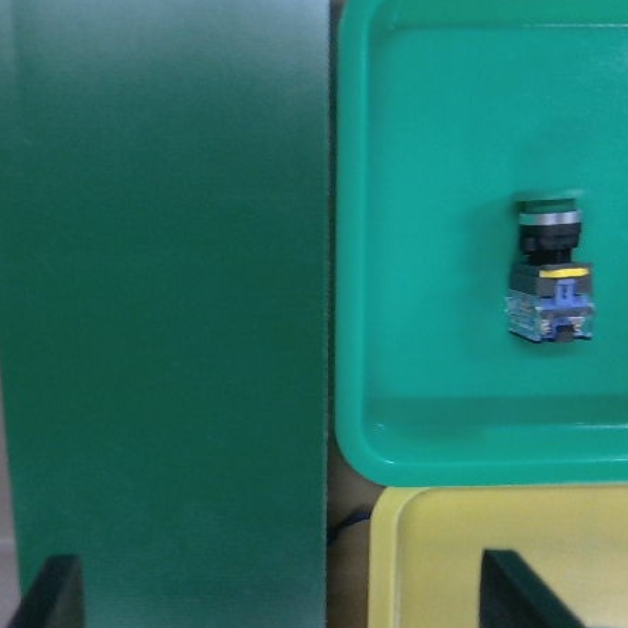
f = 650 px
To line the gripper up with the green tray @ 482,99, it should move 12.1 cm to the right and 16.4 cm up.
The approach-axis offset between the TCP and the green tray @ 482,99 is 19.8 cm.
